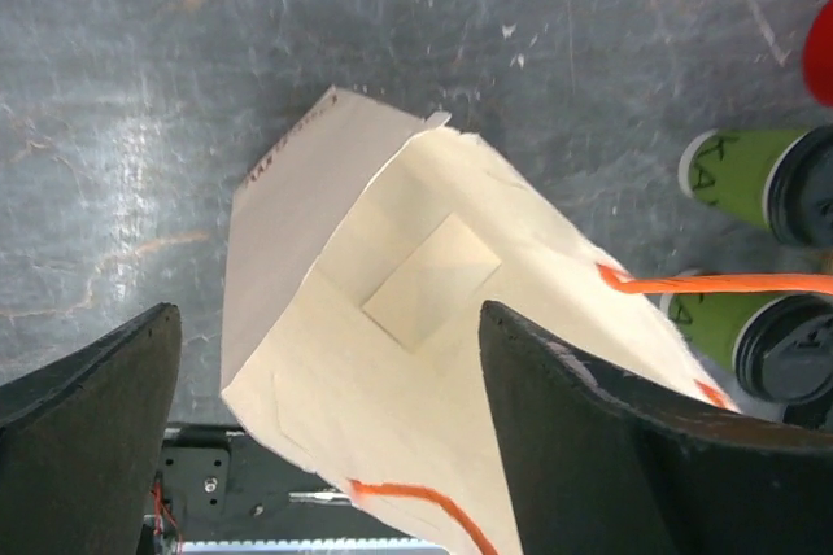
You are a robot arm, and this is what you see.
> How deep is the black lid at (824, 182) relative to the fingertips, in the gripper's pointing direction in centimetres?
Around 18.6 centimeters.
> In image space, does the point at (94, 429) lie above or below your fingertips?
Below.
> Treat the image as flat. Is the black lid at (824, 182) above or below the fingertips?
Above.
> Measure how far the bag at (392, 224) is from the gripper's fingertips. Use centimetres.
Around 29.1 centimeters.
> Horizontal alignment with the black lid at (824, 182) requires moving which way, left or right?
Right.
